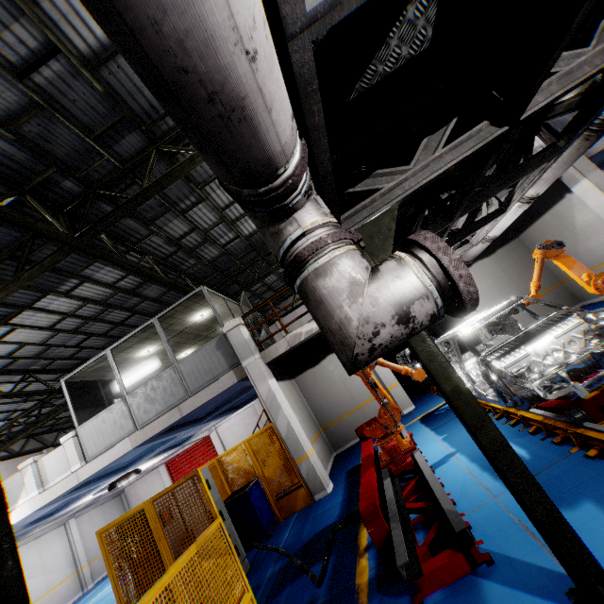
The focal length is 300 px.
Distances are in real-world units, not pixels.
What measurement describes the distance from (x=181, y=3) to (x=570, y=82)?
12.6 ft

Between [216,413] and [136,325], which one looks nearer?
[216,413]

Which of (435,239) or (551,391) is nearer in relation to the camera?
(435,239)

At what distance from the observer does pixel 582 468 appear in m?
3.46

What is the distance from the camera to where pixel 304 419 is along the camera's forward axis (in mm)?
10711

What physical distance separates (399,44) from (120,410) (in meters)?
11.4

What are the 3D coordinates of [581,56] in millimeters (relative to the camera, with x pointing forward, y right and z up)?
(2947, 2731, 2399)

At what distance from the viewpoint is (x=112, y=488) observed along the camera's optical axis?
603 inches

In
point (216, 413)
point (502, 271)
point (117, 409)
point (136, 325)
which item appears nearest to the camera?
point (117, 409)

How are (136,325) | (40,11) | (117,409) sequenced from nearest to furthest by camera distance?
(40,11)
(117,409)
(136,325)

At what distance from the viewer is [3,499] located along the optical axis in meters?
3.18

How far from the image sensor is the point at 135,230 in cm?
927

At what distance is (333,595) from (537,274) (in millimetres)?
6946

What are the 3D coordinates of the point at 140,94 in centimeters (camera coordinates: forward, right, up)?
(627, -336, 430)

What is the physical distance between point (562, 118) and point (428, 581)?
11920 millimetres

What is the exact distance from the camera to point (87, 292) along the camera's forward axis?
34.2ft

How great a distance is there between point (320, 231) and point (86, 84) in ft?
22.0

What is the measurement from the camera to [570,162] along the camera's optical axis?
5.04 m

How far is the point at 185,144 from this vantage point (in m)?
7.70

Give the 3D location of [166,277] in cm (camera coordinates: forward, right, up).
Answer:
(1044, -468, 83)

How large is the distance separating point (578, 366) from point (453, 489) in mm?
2609

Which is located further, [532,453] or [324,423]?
[324,423]

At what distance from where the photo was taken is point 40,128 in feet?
19.2
